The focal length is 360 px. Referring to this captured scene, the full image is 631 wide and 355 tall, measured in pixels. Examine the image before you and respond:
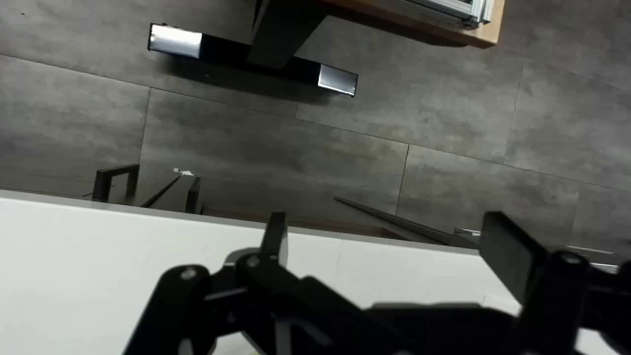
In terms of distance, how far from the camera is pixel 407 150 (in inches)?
62.67

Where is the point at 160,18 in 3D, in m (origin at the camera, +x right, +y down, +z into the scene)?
(-0.551, -0.567, 1.275)

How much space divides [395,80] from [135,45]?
3.301 feet

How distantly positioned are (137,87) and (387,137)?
98.7 centimetres

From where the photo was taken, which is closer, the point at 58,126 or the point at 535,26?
the point at 58,126

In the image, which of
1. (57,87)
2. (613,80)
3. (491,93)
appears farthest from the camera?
(613,80)

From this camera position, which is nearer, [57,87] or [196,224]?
[196,224]

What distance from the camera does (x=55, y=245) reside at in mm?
334

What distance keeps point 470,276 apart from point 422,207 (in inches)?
47.55

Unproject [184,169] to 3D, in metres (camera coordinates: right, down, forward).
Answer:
(-0.492, -0.035, 1.341)

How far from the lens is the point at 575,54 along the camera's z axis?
180.2 cm

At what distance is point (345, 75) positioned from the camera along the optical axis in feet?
4.529

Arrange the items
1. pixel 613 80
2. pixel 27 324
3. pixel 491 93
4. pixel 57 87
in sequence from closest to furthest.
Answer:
1. pixel 27 324
2. pixel 57 87
3. pixel 491 93
4. pixel 613 80

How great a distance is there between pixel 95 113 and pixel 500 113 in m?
1.695

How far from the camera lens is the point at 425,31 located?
0.637 metres

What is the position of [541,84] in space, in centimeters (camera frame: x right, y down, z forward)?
(108.9, -46.3, 176.0)

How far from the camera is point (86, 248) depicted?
1.118 feet

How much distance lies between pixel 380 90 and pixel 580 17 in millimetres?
1149

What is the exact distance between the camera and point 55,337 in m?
0.338

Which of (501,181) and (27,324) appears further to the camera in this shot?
(501,181)

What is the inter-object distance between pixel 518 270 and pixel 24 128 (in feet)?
4.951

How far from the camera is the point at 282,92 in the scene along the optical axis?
1.414 metres

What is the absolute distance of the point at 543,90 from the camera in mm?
1767
